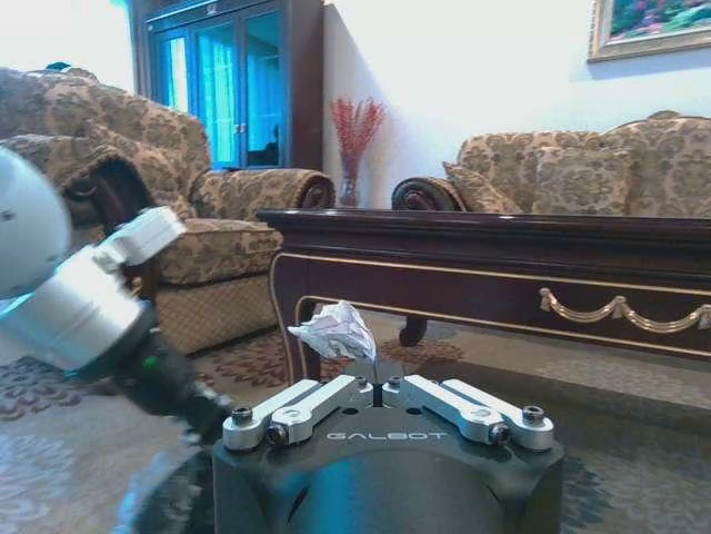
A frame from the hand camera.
I want the one farther from the camera, the table seen at (x=499, y=251) or the spot at pixel (x=133, y=152).
My answer is the spot at pixel (x=133, y=152).
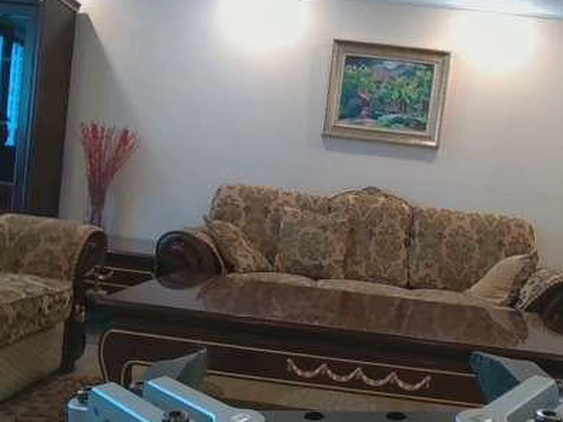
I want the one farther from the camera, the spot at pixel (x=502, y=203) or the desk seen at (x=349, y=324).
My answer is the spot at pixel (x=502, y=203).
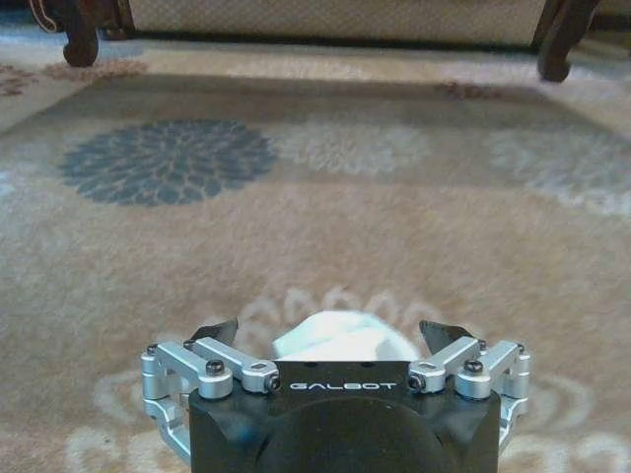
I want the one farther from the camera, the spot at pixel (x=329, y=181) or the white trash seen at (x=340, y=338).
My answer is the spot at pixel (x=329, y=181).
